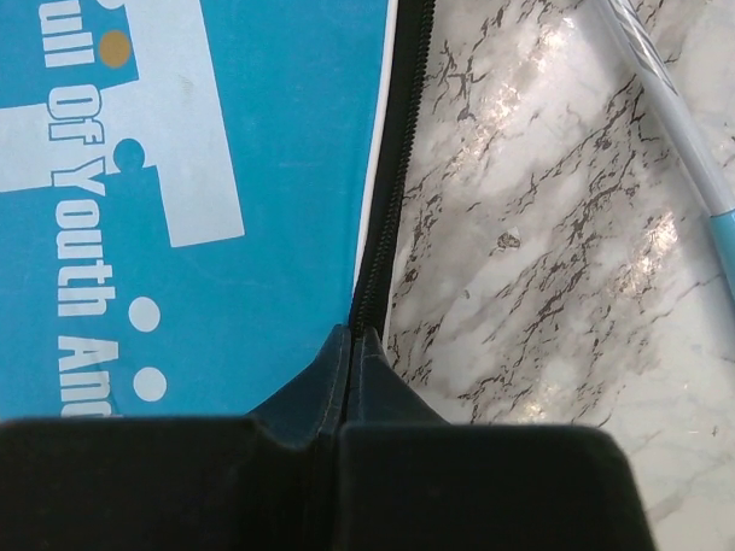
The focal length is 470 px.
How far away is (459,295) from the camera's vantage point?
0.15m

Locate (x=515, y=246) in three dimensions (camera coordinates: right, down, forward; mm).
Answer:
(47, -9, 149)

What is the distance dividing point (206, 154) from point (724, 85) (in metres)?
0.16

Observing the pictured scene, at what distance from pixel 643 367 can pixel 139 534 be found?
155mm

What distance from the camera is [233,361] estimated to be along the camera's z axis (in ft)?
0.51

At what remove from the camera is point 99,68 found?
15.2 cm

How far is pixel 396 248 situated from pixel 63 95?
119mm

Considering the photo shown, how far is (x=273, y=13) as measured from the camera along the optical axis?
14.5cm

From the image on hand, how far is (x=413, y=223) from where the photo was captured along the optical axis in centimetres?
15.4

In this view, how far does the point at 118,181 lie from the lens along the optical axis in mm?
156

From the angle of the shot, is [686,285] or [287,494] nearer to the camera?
[287,494]

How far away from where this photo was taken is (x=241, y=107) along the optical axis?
150 mm

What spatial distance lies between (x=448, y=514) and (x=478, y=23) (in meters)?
0.15

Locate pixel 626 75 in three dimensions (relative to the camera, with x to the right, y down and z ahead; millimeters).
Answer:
(79, -61, 142)

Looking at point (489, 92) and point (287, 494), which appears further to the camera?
point (489, 92)

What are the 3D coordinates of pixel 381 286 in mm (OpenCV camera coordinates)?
(5, 3, 150)

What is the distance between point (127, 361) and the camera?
160mm

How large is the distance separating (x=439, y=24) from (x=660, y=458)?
0.15 metres

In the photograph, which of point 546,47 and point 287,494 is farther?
point 546,47

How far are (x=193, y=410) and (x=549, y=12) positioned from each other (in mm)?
171

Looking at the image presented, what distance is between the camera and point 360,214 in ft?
0.49
